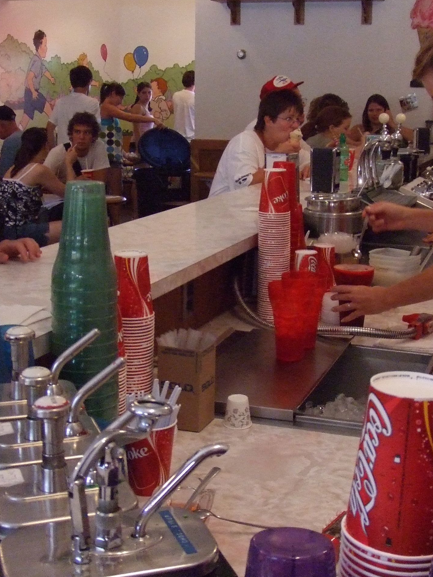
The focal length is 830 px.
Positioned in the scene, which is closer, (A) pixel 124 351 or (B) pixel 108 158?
(A) pixel 124 351

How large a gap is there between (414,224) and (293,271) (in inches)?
22.0

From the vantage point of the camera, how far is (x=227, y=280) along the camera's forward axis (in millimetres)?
2757

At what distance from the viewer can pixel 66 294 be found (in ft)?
4.48

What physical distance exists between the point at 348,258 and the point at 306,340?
0.79m

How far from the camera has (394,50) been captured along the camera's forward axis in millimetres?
7849

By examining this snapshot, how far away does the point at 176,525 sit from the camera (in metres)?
0.86

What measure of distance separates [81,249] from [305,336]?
1022 millimetres

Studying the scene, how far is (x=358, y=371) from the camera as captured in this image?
229 centimetres

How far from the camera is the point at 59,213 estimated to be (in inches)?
248

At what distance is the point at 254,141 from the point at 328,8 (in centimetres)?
413

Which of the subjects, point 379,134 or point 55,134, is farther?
point 55,134

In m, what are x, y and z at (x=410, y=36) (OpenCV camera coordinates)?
(1.87, -2.42, 7.76)

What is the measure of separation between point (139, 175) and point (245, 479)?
7697 mm

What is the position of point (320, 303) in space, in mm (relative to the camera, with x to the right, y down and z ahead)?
(287, 41, 2271)

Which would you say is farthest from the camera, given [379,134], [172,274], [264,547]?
[379,134]

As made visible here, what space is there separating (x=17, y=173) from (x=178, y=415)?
15.9 ft

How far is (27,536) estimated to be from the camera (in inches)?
33.2

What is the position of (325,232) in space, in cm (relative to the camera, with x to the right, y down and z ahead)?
(39, -20, 295)

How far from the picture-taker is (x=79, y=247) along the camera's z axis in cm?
135

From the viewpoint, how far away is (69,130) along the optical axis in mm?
7742

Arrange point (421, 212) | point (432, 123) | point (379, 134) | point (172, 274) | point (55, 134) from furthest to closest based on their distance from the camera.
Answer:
point (55, 134) → point (432, 123) → point (379, 134) → point (421, 212) → point (172, 274)

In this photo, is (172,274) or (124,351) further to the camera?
(172,274)
